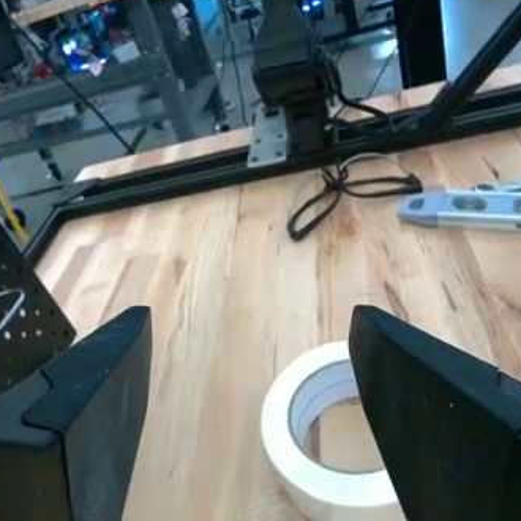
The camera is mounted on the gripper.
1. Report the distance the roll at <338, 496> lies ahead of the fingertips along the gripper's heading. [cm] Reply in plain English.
The axial distance from the jaws to the roll at <338, 496> is 10.8 centimeters.
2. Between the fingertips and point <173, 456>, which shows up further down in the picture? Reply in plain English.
Point <173, 456> is further down in the picture.
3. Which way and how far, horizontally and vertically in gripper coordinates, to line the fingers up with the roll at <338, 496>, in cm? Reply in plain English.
In the gripper's own frame, pointing the fingers straight at the roll at <338, 496> calls for a shift of 5.4 centimeters right and 16.0 centimeters down.
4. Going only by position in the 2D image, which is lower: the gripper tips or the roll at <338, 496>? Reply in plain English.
In the 2D image, the roll at <338, 496> appears lower than the gripper tips.
